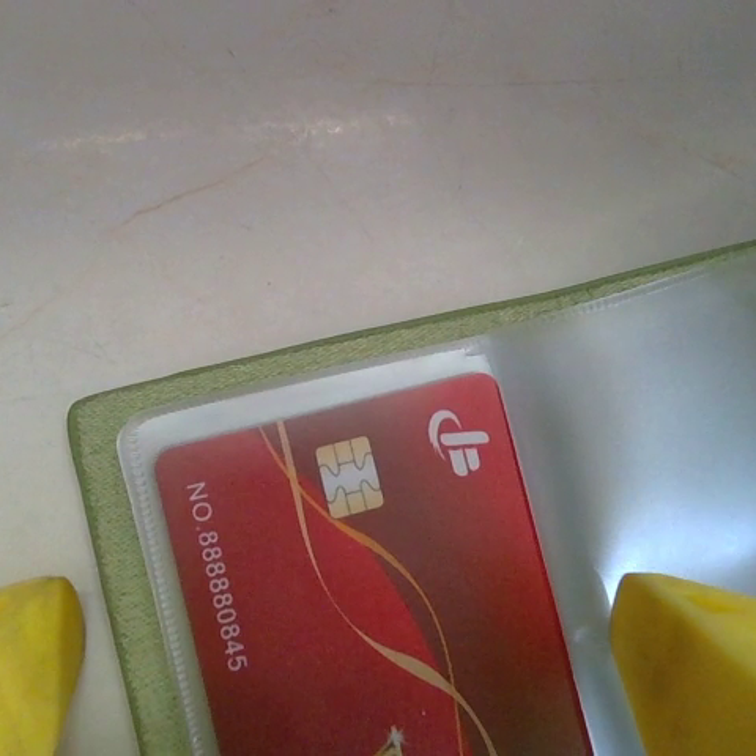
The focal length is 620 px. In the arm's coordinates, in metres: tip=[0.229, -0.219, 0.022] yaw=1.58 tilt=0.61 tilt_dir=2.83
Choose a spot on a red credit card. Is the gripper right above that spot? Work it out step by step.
Red credit card: at (367, 630)
Going straight down, the gripper lands at: (345, 607)
Error right in the image ≈ 0.003 m
Error up in the image ≈ -0.003 m
Image right, in the arm's axes = (cos(yaw), sin(yaw)) = (cos(1.58), sin(1.58)) = (-0.009, 1.000)
Image up, in the arm's axes = (-sin(yaw), cos(yaw)) = (-1.000, -0.009)
Move = error right × image right + error up × image up = 0.003 × (-0.009, 1.000) + (-0.003) × (-1.000, -0.009) = (0.003, 0.003) m
New position = tip + move = (0.229, -0.219) + (0.003, 0.003) = (0.232, -0.216) m
Distance to move = √(0.003² + 0.003²) = 0.004 m
Lined up (within 0.02 m)? 0.004 < 0.02, so yes
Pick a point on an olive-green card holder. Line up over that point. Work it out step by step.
Olive-green card holder: at (111, 520)
Going straight down, the gripper lands at: (345, 607)
Error right in the image ≈ -0.035 m
Error up in the image ≈ 0.013 m
Image right, in the arm's axes = (cos(yaw), sin(yaw)) = (cos(1.58), sin(1.58)) = (-0.009, 1.000)
Image up, in the arm's axes = (-sin(yaw), cos(yaw)) = (-1.000, -0.009)
Move = error right × image right + error up × image up = -0.035 × (-0.009, 1.000) + 0.013 × (-1.000, -0.009) = (-0.013, -0.035) m
New position = tip + move = (0.229, -0.219) + (-0.013, -0.035) = (0.216, -0.254) m
Distance to move = √((-0.013)² + (-0.035)²) = 0.037 m
Lined up before the move (within 0.02 m)? 0.037 ≥ 0.02, so no
